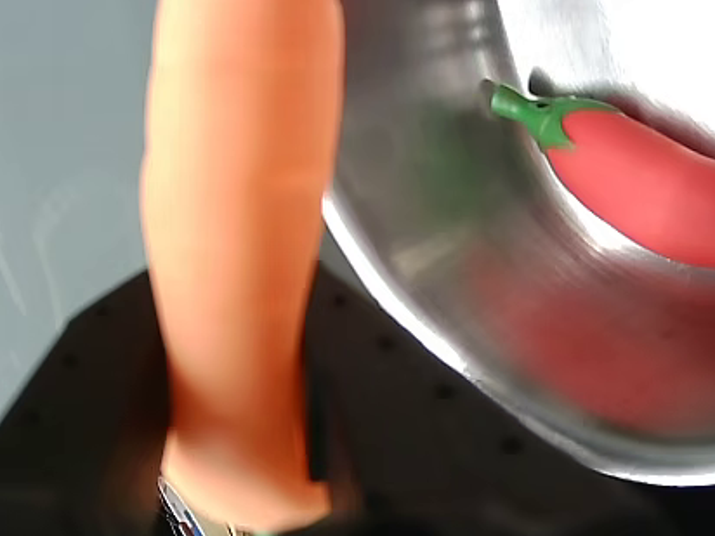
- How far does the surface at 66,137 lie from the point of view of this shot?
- 42.1 cm
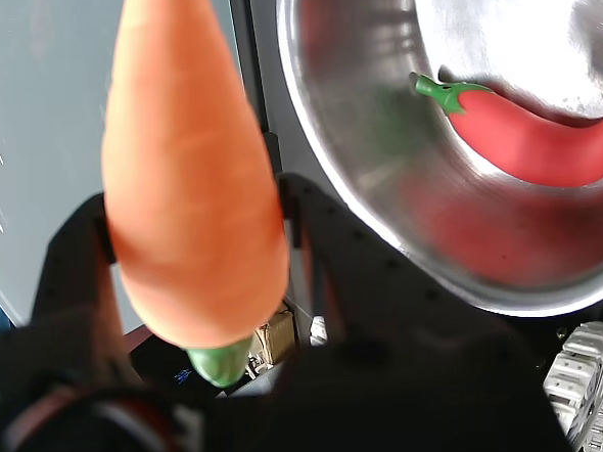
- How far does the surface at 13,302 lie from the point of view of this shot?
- 39.5 cm
